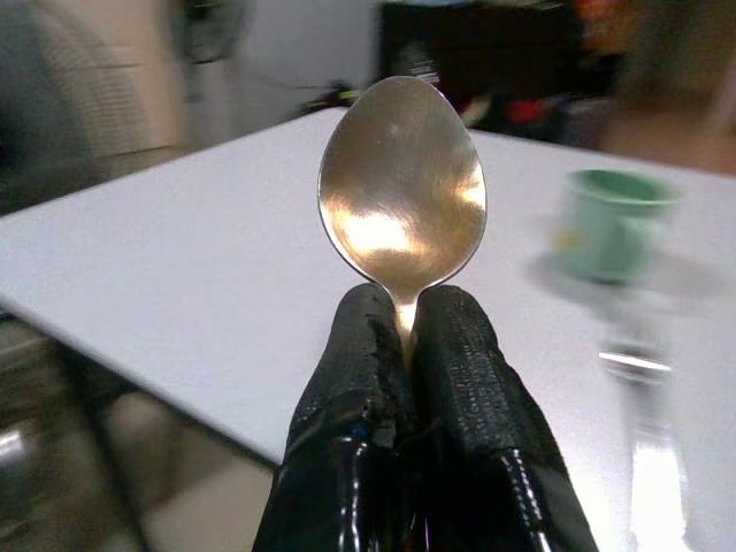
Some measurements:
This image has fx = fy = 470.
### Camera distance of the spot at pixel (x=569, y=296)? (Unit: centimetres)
I'd estimate 38.3 centimetres.

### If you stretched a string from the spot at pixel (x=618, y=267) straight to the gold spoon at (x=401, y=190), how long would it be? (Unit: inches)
Roughly 12.7 inches.

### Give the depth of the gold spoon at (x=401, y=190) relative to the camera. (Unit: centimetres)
About 11.9 centimetres.

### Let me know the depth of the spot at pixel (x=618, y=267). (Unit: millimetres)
The camera is 375 millimetres from the spot at pixel (x=618, y=267).

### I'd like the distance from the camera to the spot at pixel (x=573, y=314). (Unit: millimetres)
Looks like 363 millimetres.

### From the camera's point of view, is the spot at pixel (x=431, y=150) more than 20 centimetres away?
no

